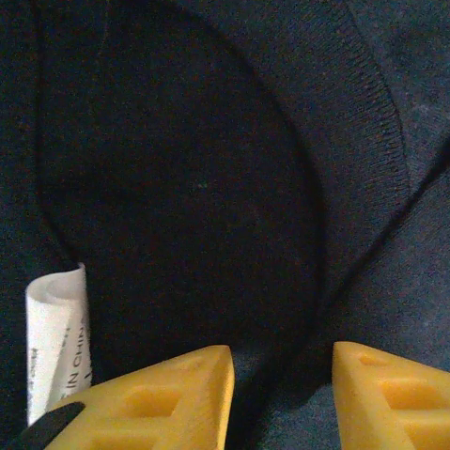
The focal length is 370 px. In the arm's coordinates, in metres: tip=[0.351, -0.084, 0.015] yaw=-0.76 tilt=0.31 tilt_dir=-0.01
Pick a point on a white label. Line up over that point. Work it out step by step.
White label: pixel (54, 342)
Spot straight below the gripper: (280, 359)
Offset right in the image ≈ -0.050 m
Offset up in the image ≈ 0.015 m
Image right, in the arm's axes = (cos(yaw), sin(yaw)) = (cos(-0.76), sin(-0.76)) = (0.725, -0.689)
Image up, in the arm's axes = (-sin(yaw), cos(yaw)) = (0.689, 0.725)
Move = offset right × image right + offset up × image up = -0.050 × (0.725, -0.689) + 0.015 × (0.689, 0.725) = (-0.026, 0.045) m
Goal = tip + move = (0.351, -0.084) + (-0.026, 0.045) = (0.325, -0.039) m
Distance to move = √((-0.026)² + 0.045²) = 0.052 m
Lined up to begin with (within 0.02 m)? 0.052 ≥ 0.02, so no
